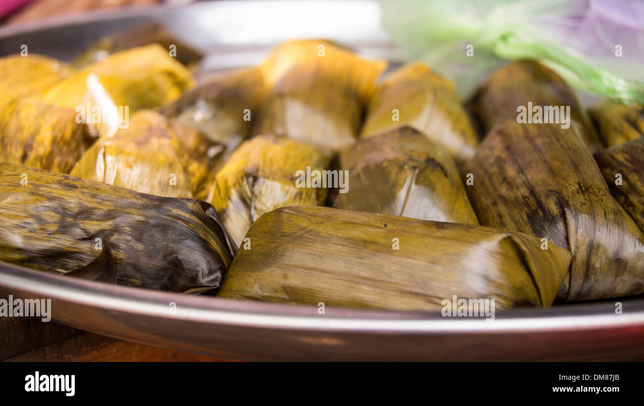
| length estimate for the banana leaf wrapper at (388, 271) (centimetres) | 11.5 |
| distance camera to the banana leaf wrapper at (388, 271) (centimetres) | 22.7 |
